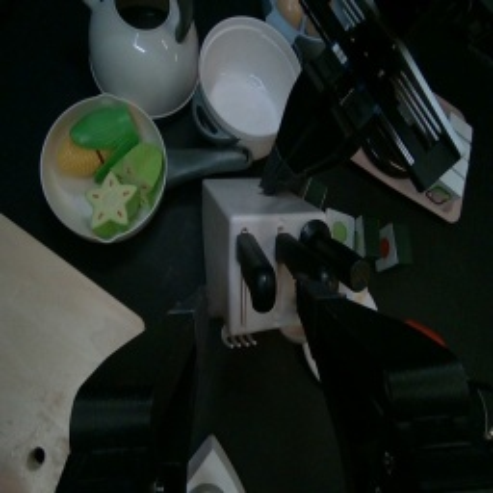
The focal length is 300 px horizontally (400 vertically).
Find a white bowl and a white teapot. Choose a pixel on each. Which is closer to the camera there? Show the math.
White bowl: pixel (251, 77), depth ~ 36.4 cm
White teapot: pixel (143, 39), depth ~ 28.7 cm
Comparison: 28.7 < 36.4
Closer: white teapot
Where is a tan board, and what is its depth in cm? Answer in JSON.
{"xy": [43, 357], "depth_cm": 17.1}
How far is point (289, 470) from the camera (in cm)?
28.8
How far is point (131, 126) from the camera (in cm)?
29.3
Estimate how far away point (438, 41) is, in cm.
45.8
